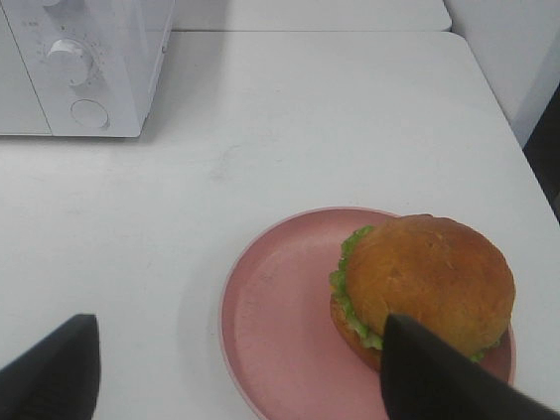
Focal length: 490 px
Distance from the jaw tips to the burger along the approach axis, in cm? 16.1
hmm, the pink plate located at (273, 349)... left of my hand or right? right
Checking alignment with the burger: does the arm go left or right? right
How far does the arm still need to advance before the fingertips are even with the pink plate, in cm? 21.0
